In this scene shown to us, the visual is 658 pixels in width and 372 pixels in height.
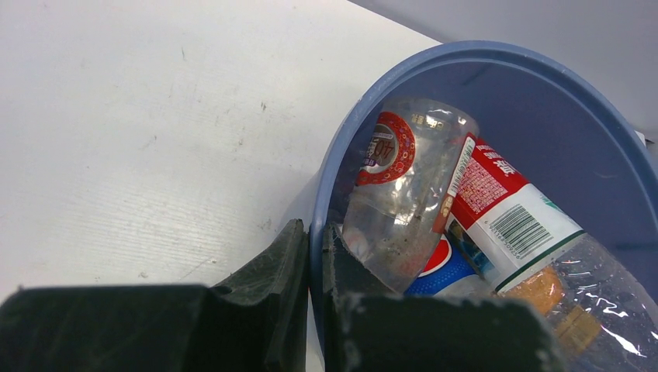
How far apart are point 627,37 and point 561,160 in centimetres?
45.1

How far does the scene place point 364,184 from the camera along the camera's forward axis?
0.18 meters

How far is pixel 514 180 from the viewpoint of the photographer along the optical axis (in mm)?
200

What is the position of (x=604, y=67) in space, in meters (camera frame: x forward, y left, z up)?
(0.577, -0.483, 0.215)

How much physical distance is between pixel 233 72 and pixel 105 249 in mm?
256

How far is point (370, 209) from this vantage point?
177 millimetres

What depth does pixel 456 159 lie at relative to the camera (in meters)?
0.17

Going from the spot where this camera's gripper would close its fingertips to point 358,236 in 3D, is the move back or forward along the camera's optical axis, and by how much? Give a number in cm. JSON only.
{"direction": "forward", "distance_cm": 2.9}

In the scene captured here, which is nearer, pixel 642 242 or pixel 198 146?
pixel 642 242

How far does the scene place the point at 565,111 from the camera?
0.733 ft

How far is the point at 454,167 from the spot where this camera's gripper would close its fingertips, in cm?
7.9

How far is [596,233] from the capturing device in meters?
0.25

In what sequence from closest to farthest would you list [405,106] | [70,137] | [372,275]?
[372,275]
[405,106]
[70,137]

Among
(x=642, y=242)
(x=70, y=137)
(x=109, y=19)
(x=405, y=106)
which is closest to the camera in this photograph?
(x=405, y=106)

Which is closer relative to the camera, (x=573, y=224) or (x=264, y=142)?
(x=573, y=224)

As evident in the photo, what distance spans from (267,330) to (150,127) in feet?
1.29

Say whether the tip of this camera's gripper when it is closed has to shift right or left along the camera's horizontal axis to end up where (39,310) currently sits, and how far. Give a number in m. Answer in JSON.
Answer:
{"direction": "left", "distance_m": 0.023}

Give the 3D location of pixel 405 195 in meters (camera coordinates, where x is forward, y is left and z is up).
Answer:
(0.171, -0.040, -0.003)

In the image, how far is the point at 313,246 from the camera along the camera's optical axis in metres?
0.13

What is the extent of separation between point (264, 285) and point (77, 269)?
1.140 feet

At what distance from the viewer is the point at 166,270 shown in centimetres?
35.7

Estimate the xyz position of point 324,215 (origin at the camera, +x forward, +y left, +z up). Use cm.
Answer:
(13.8, 0.1, -1.0)

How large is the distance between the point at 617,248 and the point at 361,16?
45.9 centimetres

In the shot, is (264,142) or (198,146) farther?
(264,142)

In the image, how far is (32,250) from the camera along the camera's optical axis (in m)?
0.32

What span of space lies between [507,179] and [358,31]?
406 millimetres

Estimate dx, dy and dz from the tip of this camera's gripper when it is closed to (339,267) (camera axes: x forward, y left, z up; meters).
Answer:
(-0.059, -0.008, -0.004)
